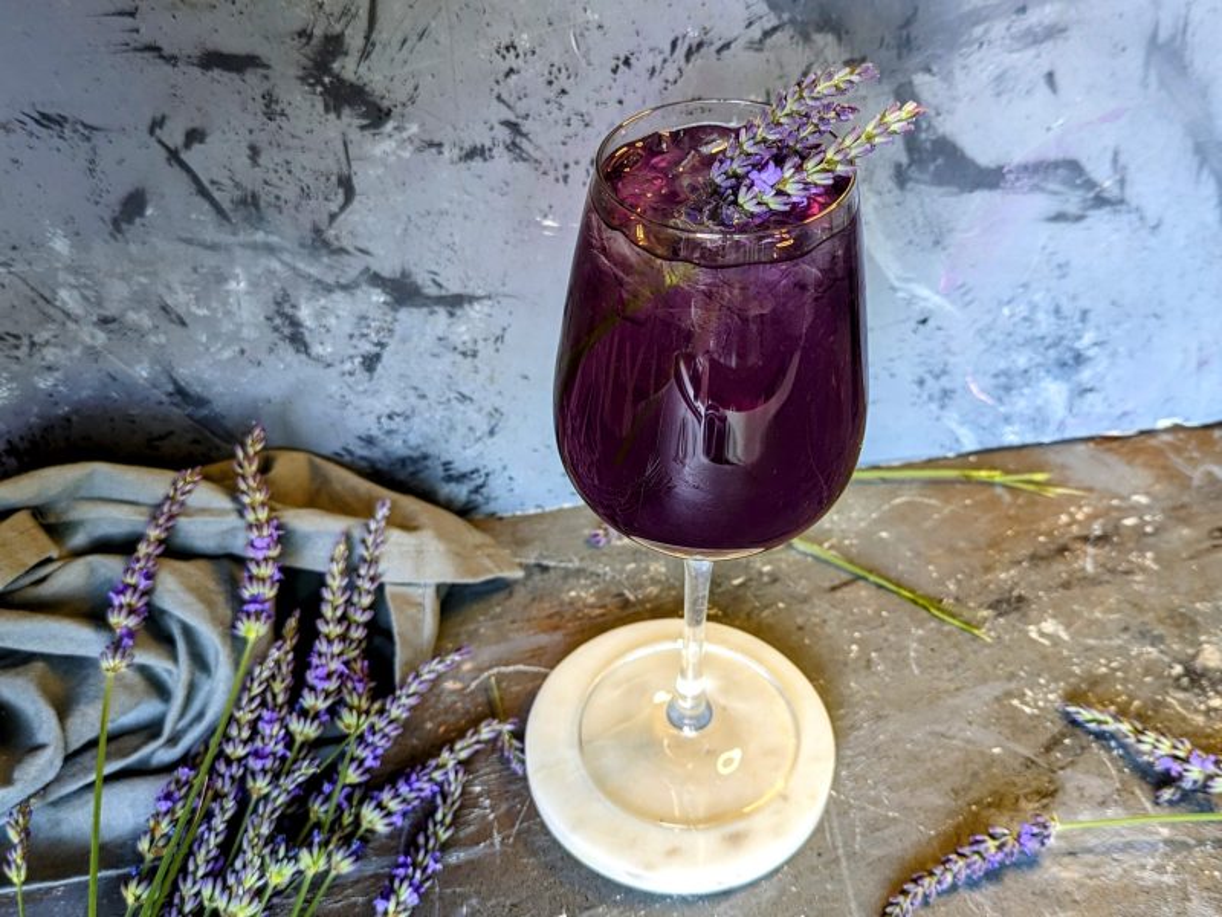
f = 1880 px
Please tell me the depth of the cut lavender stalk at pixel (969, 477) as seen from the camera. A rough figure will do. roughly 69 centimetres
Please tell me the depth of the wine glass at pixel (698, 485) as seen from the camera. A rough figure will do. roughly 50 centimetres
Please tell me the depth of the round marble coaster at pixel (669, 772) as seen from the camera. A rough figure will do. roughly 59 centimetres
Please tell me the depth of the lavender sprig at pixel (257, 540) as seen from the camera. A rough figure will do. roughly 59 centimetres
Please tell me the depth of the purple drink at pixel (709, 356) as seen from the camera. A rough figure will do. roughly 48 centimetres
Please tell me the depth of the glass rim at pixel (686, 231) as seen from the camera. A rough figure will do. roughly 47 centimetres
